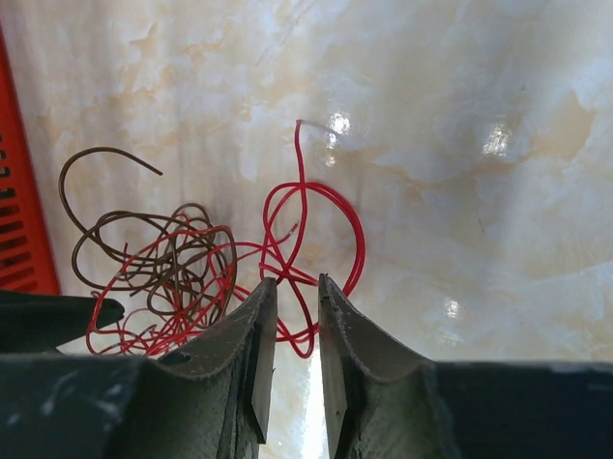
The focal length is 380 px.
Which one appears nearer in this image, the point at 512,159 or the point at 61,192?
the point at 512,159

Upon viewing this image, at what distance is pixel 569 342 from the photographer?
13.1 cm

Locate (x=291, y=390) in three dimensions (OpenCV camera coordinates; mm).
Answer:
(-9, 93, 217)

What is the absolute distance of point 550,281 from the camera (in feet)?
0.425

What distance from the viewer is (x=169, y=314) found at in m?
0.267

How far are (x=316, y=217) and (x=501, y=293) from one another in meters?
0.083

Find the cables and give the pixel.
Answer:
(172,259)

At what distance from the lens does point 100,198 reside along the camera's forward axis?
287 millimetres

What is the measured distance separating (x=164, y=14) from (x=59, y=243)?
0.244 metres

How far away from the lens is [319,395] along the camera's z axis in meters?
0.205

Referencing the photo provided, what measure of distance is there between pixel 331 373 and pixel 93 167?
26.2cm

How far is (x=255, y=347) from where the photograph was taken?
0.085 m

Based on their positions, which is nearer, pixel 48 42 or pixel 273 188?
pixel 273 188

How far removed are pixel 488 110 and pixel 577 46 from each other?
0.093 feet

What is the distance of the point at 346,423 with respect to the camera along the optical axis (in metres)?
0.068

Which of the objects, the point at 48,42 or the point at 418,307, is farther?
the point at 48,42

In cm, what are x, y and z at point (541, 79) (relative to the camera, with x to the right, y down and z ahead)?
(7.4, -4.7, 11.8)

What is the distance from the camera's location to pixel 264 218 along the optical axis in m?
0.198
